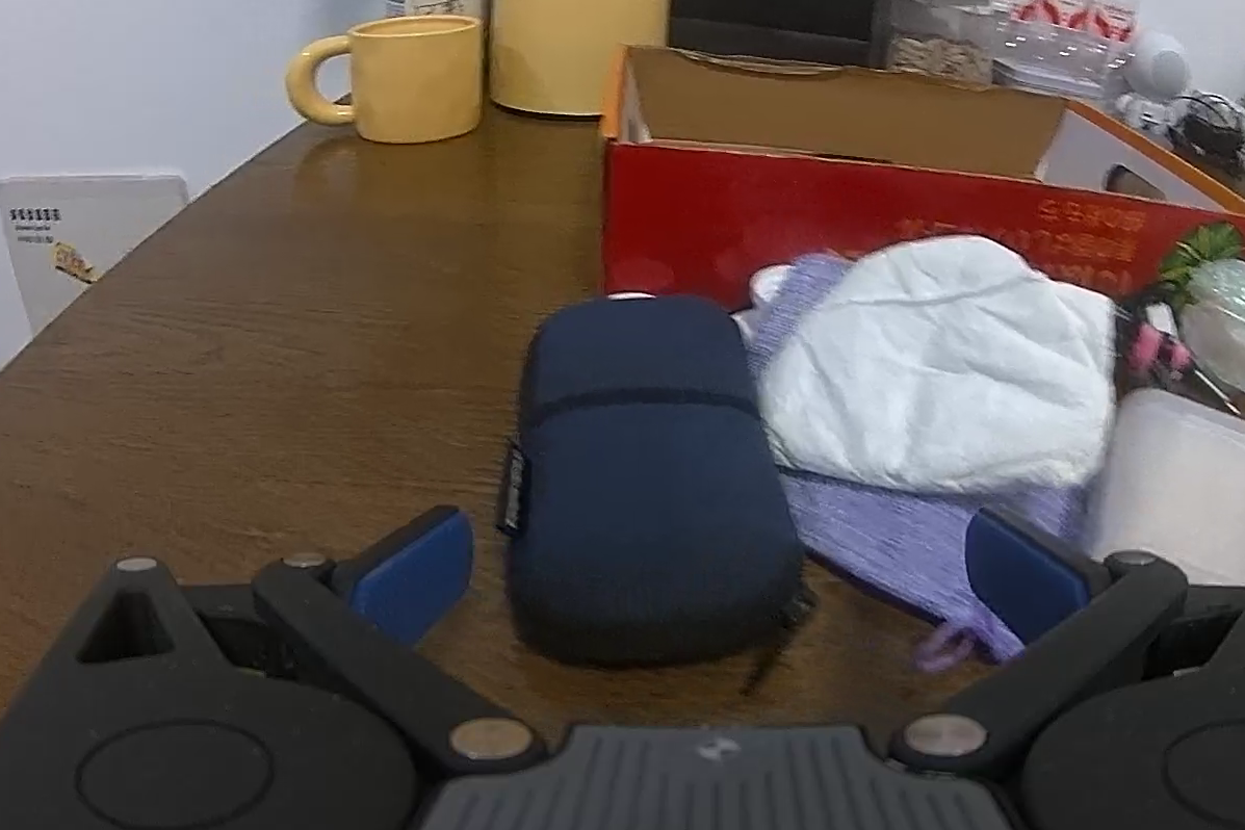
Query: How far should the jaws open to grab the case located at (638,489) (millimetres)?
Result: 71 millimetres
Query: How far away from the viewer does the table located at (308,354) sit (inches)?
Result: 10.5 inches
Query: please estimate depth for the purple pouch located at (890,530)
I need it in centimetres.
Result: 20.1 centimetres
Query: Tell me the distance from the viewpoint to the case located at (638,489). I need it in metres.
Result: 0.185 metres
